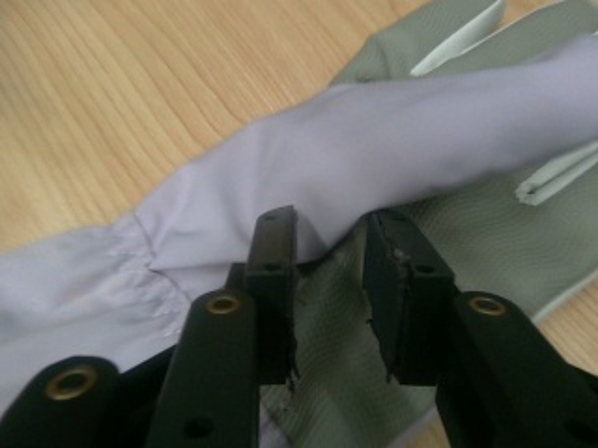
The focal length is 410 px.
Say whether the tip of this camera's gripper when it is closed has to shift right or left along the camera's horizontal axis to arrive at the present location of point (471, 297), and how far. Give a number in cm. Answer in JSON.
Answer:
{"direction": "right", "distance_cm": 2.4}

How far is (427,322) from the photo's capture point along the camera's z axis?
0.243 ft

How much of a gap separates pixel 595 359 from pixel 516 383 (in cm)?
10.1

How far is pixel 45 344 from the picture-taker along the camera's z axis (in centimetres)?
9.4

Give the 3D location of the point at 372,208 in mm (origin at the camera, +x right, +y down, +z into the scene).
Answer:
(17, -4, 95)

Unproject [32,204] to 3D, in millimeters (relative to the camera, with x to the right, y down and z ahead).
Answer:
(-103, -8, 154)

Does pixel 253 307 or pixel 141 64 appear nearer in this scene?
pixel 253 307

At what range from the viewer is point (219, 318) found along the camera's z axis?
65 millimetres

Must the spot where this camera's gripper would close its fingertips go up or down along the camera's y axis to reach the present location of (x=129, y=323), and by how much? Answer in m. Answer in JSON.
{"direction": "down", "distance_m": 0.018}

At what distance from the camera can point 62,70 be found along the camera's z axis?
0.180m

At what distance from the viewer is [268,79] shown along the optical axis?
0.572 feet

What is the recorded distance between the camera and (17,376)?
0.307ft

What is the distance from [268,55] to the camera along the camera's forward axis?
7.08 inches

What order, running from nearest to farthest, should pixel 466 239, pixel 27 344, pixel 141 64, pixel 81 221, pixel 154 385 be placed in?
pixel 154 385
pixel 27 344
pixel 466 239
pixel 81 221
pixel 141 64

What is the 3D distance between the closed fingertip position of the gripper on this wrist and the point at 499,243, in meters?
0.054

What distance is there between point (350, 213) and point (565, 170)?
3.22 inches

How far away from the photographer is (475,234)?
0.120 metres

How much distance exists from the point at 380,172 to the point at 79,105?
0.477 feet

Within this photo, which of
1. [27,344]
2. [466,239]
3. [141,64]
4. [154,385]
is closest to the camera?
[154,385]

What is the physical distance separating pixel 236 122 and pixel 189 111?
2.1cm

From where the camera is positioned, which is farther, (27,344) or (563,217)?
(563,217)

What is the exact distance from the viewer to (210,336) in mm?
61

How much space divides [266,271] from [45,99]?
15.8cm

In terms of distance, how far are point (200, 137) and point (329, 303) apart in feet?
0.316

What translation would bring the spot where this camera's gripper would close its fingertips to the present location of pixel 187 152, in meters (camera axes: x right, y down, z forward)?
(-0.051, -0.035, 0.049)

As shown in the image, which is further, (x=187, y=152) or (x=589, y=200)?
(x=187, y=152)

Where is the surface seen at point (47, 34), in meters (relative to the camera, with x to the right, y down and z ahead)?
(-0.120, -0.090, 0.189)
